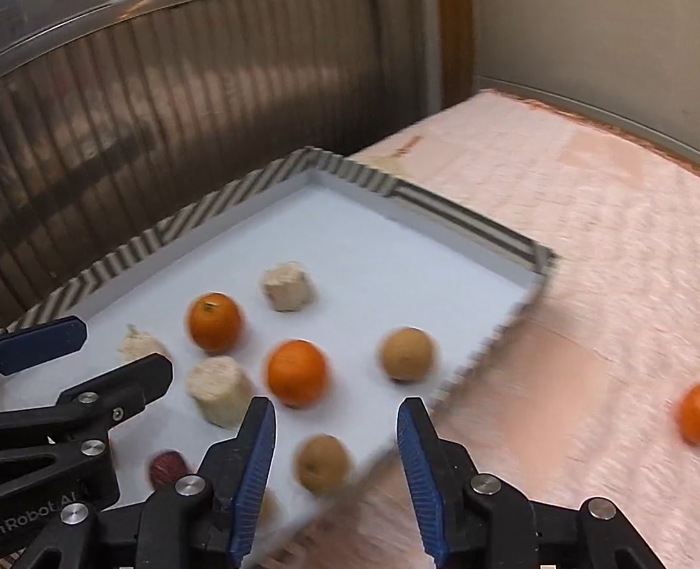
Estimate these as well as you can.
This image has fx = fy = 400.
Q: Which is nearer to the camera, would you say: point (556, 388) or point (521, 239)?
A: Point (556, 388).
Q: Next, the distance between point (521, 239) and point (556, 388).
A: 88 mm.
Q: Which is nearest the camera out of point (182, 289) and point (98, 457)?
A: Point (98, 457).
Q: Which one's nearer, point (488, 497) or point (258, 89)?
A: Point (488, 497).
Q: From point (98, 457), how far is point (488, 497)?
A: 92 mm.
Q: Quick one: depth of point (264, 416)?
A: 105 mm.
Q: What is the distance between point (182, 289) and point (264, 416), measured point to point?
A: 183 mm.
